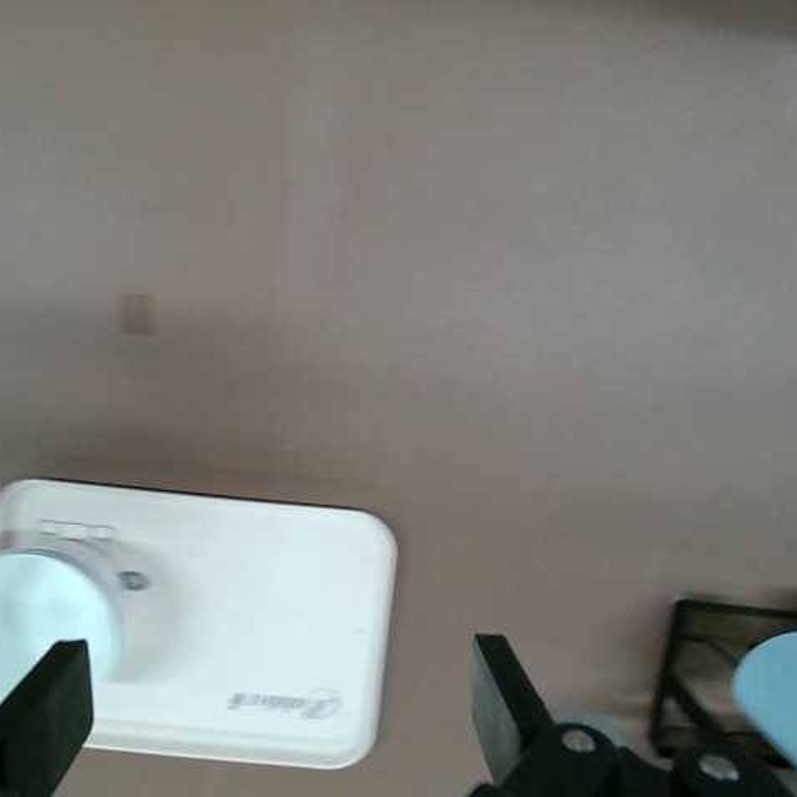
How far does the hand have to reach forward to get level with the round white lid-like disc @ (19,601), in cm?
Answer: 31.7
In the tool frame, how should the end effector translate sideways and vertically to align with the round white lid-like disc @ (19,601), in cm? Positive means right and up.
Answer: [-22.6, -11.7]
